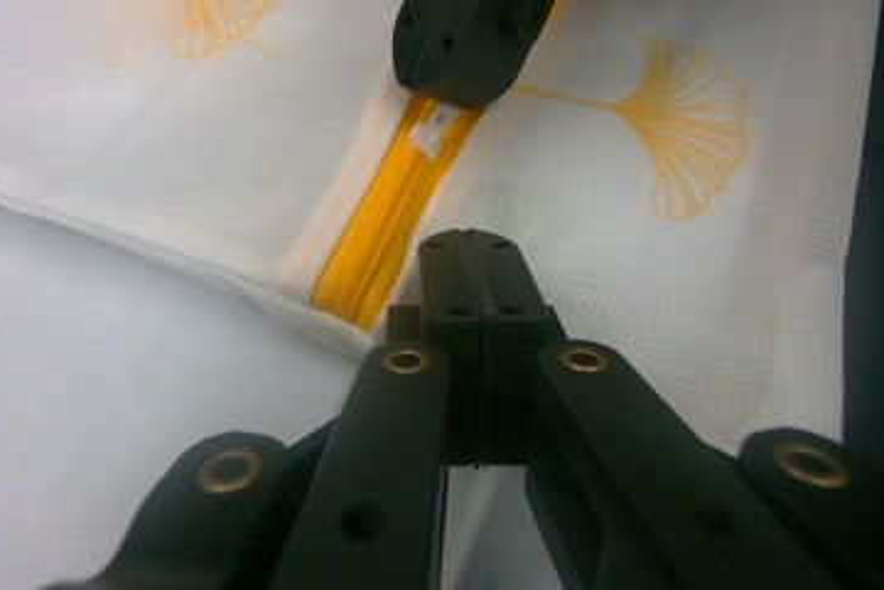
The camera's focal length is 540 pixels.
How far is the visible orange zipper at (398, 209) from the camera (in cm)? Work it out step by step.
True size ≈ 1.3 cm
Edges: (367, 194), (419, 220)
Size in the image = √((419 - 367)² + (220 - 194)²) = 58 px
Depth = focal length · true size / size in the image = 540 · 1.3 / 58 = 12.1 cm
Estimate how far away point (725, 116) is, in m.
0.128
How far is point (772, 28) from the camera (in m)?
0.139
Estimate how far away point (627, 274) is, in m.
0.112
